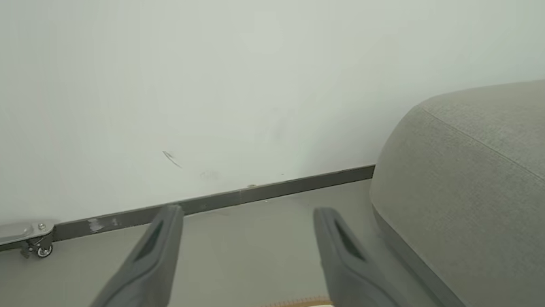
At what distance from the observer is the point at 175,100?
0.72 metres

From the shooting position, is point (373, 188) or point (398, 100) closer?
point (373, 188)

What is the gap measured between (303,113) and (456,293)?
1.627ft

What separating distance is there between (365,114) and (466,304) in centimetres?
51.8

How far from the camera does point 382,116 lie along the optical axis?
0.93 m

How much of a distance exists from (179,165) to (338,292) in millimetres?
762

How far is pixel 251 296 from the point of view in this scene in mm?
664

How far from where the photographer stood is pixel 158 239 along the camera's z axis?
0.282 ft

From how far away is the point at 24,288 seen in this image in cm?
66.2

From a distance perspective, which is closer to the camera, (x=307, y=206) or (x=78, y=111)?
(x=78, y=111)

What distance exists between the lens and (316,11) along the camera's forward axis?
0.73 metres

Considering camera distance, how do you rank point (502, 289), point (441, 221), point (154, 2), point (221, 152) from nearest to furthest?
point (502, 289) → point (441, 221) → point (154, 2) → point (221, 152)

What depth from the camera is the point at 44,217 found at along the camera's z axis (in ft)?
2.46

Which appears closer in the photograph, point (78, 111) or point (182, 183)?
point (78, 111)

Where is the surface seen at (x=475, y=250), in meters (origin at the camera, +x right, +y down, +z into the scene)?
(0.298, 0.142, 0.494)

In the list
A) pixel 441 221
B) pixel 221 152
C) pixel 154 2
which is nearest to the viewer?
pixel 441 221

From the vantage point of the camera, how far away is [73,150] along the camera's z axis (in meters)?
0.70

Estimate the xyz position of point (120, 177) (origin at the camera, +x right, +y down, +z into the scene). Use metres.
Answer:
(-0.357, 0.056, 0.768)

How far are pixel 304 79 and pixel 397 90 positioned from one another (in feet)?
0.89

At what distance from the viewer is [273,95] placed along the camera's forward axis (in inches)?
31.28

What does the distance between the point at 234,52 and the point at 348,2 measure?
26.7cm

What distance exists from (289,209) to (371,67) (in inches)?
16.19

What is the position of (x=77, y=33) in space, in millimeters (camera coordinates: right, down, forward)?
(-356, -220, 601)
